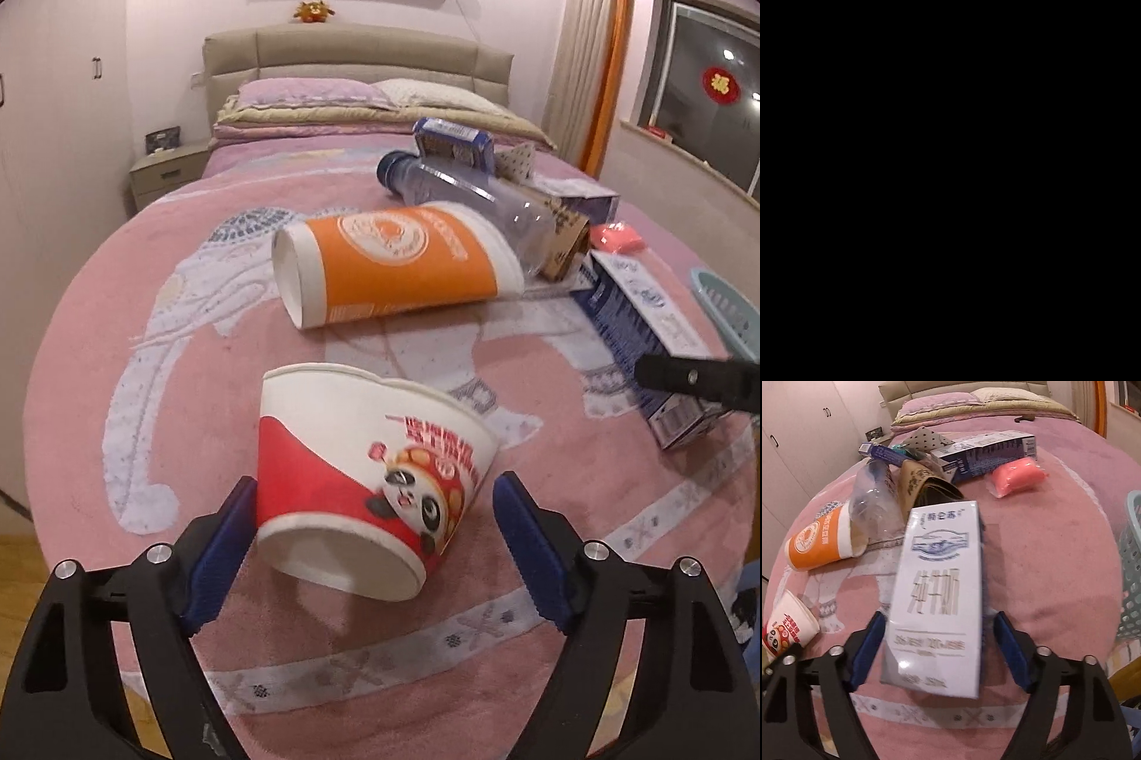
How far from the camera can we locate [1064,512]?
156 mm

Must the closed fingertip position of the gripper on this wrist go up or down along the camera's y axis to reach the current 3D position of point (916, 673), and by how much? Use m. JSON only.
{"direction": "down", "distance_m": 0.020}

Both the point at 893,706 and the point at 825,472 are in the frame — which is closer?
the point at 893,706

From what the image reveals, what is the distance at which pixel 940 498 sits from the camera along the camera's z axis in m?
0.161

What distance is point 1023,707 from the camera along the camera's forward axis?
87 millimetres

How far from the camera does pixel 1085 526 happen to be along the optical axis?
14.3cm

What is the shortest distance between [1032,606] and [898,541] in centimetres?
14.2

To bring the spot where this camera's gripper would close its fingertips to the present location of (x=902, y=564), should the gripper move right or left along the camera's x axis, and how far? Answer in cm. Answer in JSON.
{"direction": "left", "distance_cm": 2.8}

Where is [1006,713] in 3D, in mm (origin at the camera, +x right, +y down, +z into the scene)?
(38, 95, 87)

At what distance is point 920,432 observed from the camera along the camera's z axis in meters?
0.167

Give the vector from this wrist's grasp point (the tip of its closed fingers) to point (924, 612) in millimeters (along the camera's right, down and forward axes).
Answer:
(-9, -12, -28)

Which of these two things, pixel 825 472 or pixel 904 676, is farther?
pixel 825 472

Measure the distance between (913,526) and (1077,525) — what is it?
6.18 inches

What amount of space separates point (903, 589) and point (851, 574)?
0.334 ft

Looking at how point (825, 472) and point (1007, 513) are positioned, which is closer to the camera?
point (1007, 513)

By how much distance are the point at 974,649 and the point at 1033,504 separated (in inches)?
6.10

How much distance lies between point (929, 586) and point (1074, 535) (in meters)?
0.141

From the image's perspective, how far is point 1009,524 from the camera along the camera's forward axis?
16.1 cm

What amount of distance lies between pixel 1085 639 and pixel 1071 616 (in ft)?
0.075

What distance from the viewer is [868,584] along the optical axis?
16.4 centimetres

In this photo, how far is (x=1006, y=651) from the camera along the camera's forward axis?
88mm

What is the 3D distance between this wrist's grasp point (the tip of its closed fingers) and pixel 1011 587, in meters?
0.057

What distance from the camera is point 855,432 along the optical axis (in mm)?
1456

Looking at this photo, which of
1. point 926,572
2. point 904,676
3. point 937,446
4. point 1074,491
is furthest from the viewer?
point 937,446

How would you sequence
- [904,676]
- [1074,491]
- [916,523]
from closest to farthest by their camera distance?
[904,676] → [916,523] → [1074,491]

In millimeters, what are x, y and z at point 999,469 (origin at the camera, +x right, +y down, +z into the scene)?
(58, -116, 181)

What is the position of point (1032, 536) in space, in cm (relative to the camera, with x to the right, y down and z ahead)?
(7.4, -3.0, 15.0)
